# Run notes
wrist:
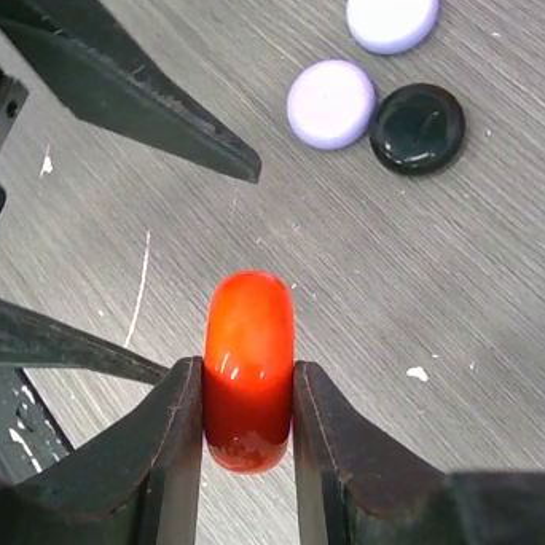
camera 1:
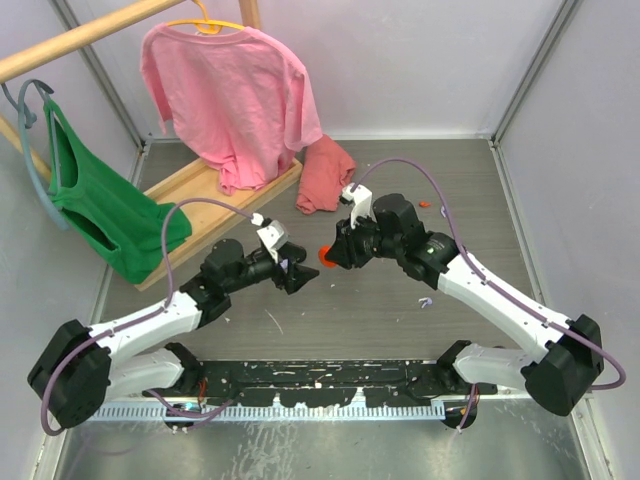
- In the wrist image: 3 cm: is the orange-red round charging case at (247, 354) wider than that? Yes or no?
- No
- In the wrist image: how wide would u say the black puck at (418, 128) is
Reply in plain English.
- Looks like 5 cm.
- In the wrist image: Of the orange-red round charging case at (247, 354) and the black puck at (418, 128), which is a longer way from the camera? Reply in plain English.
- Looks like the black puck.
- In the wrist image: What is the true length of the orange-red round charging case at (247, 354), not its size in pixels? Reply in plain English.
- Approximately 5 cm.
